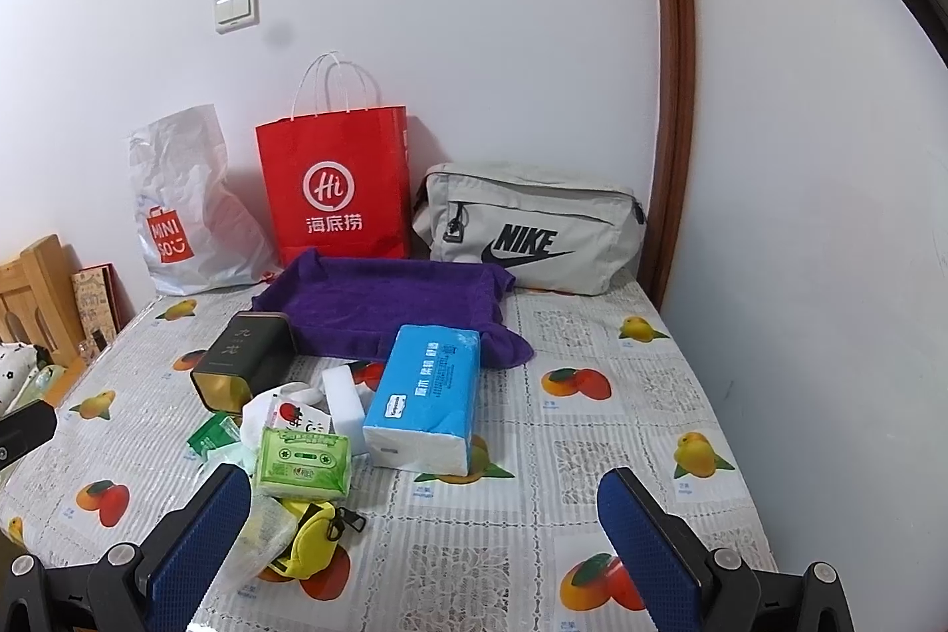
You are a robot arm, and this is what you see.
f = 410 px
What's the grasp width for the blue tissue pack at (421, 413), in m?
Just about 0.088 m.
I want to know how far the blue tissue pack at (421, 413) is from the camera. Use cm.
About 34.1 cm from the camera.
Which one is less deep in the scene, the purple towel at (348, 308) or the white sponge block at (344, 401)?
The white sponge block, it seems.
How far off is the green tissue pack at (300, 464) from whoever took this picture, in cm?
Looks like 29.7 cm.
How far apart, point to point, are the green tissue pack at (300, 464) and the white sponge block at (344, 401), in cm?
Estimated: 8.8 cm.
